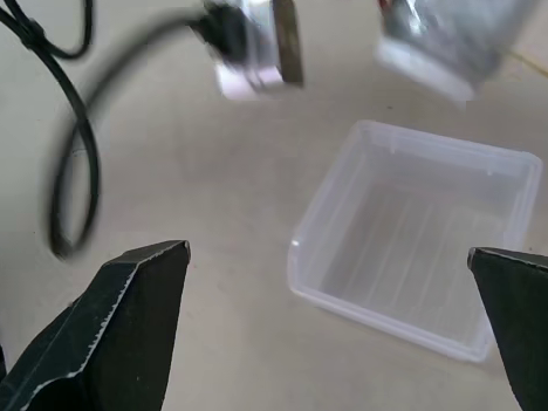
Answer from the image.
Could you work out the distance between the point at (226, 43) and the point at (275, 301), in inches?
around 5.7 inches
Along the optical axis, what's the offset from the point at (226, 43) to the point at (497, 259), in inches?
around -3.0 inches
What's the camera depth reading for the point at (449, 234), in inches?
around 10.1 inches
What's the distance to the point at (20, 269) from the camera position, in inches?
around 12.3 inches
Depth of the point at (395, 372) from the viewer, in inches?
around 8.8 inches
